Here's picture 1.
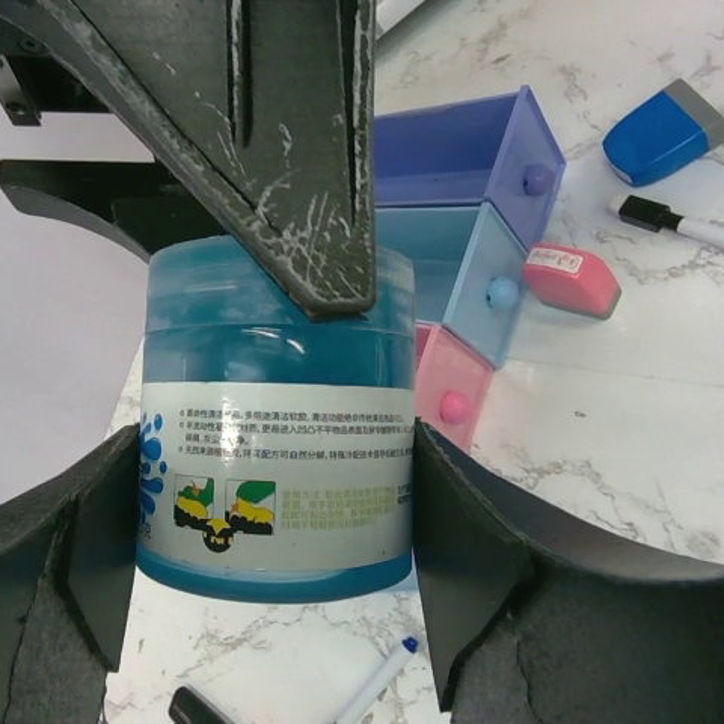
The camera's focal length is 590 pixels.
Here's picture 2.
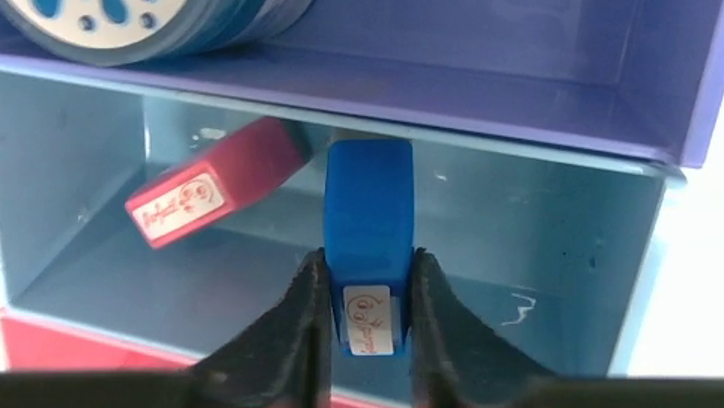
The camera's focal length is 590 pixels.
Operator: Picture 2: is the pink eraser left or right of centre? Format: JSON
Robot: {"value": "left"}
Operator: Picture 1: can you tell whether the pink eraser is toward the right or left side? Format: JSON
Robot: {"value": "right"}
